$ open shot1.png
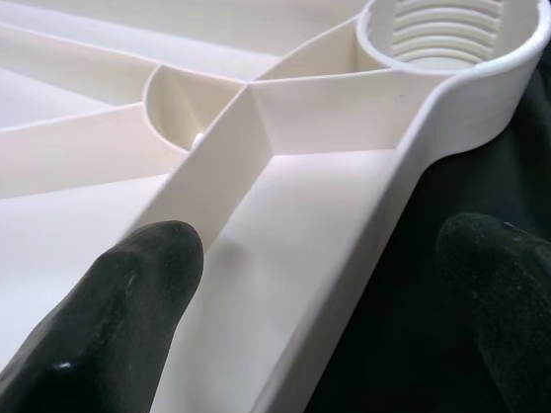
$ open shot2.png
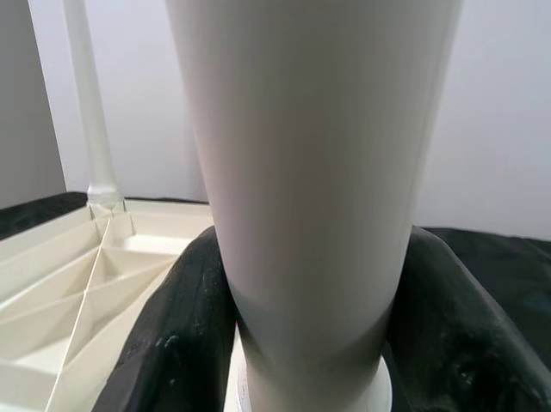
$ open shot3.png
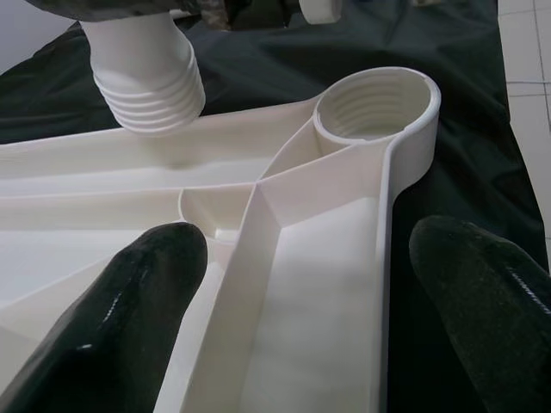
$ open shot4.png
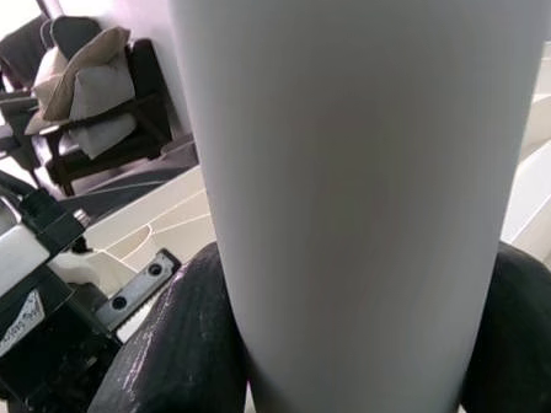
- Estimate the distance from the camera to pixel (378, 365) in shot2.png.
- The depth of pixel (378, 365) in shot2.png is 0.078m.
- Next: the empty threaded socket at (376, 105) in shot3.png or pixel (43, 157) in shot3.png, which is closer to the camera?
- Of the empty threaded socket at (376, 105) in shot3.png and pixel (43, 157) in shot3.png, the shallower in depth is the empty threaded socket at (376, 105) in shot3.png.
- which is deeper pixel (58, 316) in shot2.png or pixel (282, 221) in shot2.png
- Of the pair pixel (58, 316) in shot2.png and pixel (282, 221) in shot2.png, the one farther out is pixel (58, 316) in shot2.png.
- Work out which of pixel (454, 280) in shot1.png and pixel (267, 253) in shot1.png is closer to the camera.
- For pixel (454, 280) in shot1.png versus pixel (267, 253) in shot1.png, closer to the camera is pixel (454, 280) in shot1.png.
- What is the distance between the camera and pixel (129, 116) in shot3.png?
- The picture puts pixel (129, 116) in shot3.png at a depth of 0.171m.
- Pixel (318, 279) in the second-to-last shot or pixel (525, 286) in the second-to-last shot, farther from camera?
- Measured from the camera, the farther of pixel (318, 279) in the second-to-last shot and pixel (525, 286) in the second-to-last shot is pixel (318, 279) in the second-to-last shot.
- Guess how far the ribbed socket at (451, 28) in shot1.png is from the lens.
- The z-distance from the camera to the ribbed socket at (451, 28) in shot1.png is 0.141m.
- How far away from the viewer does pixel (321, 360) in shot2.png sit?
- From the lens, pixel (321, 360) in shot2.png is about 0.065m away.
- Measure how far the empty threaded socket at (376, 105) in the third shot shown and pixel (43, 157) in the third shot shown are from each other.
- The distance from the empty threaded socket at (376, 105) in the third shot shown to pixel (43, 157) in the third shot shown is 0.229m.
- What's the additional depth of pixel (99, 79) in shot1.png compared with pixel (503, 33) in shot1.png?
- Measured from the camera, pixel (99, 79) in shot1.png sits behind pixel (503, 33) in shot1.png by 0.059m.
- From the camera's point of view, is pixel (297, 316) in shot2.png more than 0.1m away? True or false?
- False
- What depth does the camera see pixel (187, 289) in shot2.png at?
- As far as I can tell, pixel (187, 289) in shot2.png is 0.061m from the camera.
